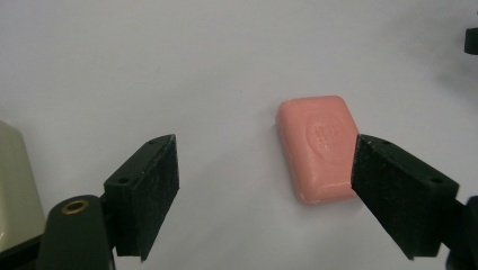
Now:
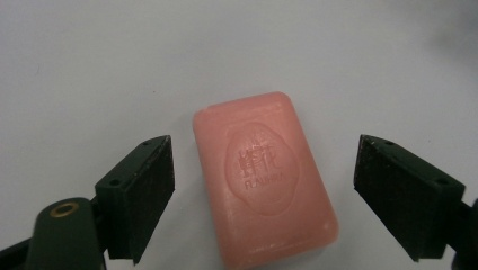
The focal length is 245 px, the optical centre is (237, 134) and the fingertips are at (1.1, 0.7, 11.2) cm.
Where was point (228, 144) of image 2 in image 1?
[307, 122]
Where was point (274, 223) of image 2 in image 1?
[340, 169]
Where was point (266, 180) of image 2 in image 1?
[333, 144]
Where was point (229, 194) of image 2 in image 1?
[310, 150]
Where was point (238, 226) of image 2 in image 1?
[317, 170]
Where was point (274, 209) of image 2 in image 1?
[340, 162]
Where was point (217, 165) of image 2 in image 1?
[300, 133]
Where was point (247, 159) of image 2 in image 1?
[320, 132]
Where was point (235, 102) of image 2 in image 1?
[309, 98]
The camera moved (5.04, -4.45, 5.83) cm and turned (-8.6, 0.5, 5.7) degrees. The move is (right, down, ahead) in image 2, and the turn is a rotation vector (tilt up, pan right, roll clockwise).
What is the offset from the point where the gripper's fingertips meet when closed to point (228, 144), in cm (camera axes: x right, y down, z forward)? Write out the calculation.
Match in image 1: (307, 122)
Lens distortion: small
Corrected for the turn = (307, 122) rotated by (8.6, -0.5, -5.7) degrees = (303, 78)
Parallax in x = 303 - 228 = 75 px
Pixels from centre = 303 - 237 = 66 px
Depth = (focal length · move right - pixels from centre · move ahead) / parallax = (245 · 5.04 - 66 · 5.83) / 75 = (1234.8 - 384.78) / 75 = 850.02 / 75 = 11.3 cm
Right of the camera = (x - centre x) · depth / focal length = (228 - 237) · 11.3 / 245 = -0.4 cm
Down from the camera = (y - centre y) · depth / focal length = (144 - 134) · 11.3 / 245 = 0.5 cm
From the fingertips = (right, down, depth) - fingertips = (-0.4, 0.5, 11.3) - (1.1, 0.7, 11.2) = (-1.5, -0.2, 0.1) cm
Would the fingertips close on that exact spot? yes
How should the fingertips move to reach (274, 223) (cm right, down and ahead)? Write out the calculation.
Match in image 1: (340, 169)
Lens distortion: small
Corrected for the turn = (340, 169) rotated by (8.6, -0.5, -5.7) degrees = (338, 122)
Parallax in y = 122 - 223 = -101 px
Pixels from centre = 122 - 134 = -12 px
Depth = (focal length · move down - pixels from centre · move ahead) / parallax = (245 · (-4.45) - (-12) · 5.83) / (-101) = (-1090.25 - (-69.96)) / (-101) = -1020.29 / (-101) = 10.1 cm
Right of the camera = (x - centre x) · depth / focal length = (274 - 237) · 10.1 / 245 = 1.5 cm
Down from the camera = (y - centre y) · depth / focal length = (223 - 134) · 10.1 / 245 = 3.7 cm
From the fingertips = (right, down, depth) - fingertips = (1.5, 3.7, 10.1) - (1.1, 0.7, 11.2) = (0.4, 3.0, -1.1) cm
Would the fingertips close on that exact spot? no
